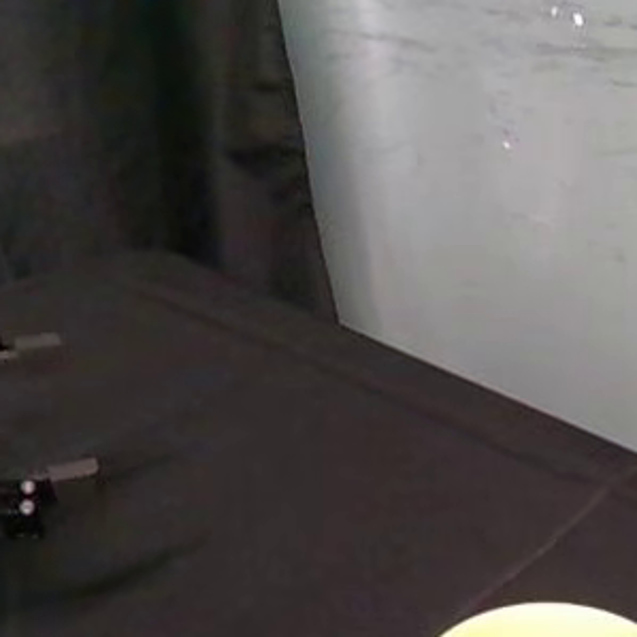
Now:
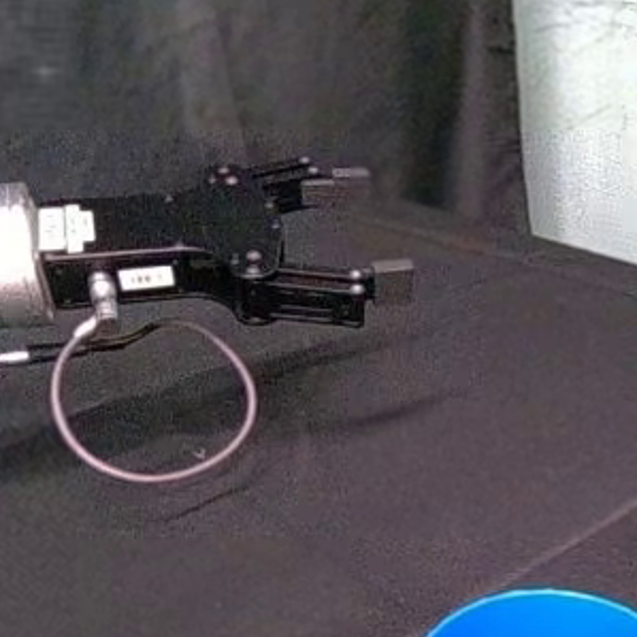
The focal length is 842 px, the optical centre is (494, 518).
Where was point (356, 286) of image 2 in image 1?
[26, 502]
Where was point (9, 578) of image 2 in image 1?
out of view
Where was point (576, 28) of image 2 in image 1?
[364, 61]
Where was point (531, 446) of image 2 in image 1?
[258, 622]
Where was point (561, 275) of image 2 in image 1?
[326, 371]
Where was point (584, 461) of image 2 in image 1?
out of view
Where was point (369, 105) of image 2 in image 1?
[133, 153]
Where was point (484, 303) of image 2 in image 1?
[240, 412]
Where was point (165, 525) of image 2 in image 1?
out of view
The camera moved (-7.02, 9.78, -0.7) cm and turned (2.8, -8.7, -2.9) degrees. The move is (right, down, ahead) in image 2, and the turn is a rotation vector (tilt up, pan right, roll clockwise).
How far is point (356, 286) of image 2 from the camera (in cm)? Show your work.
Match in image 1: (26, 502)
Lens distortion: small
Without the rotation = (26, 502) rotated by (-2.8, 8.7, 2.9) degrees = (182, 524)
Parallax in y = 524 - 286 = 238 px
Pixels from centre = 524 - 518 = 6 px
Depth = (focal length × move down - pixels from centre × move ahead) / parallax = (842 × 9.78 - 6 × (-0.7)) / 238 = (8234.76 - (-4.2)) / 238 = 8238.96 / 238 = 34.6 cm
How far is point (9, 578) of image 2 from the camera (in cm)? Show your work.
Match in image 1: out of view, so can't triangulate
Depth by eye ≈ 34.3 cm
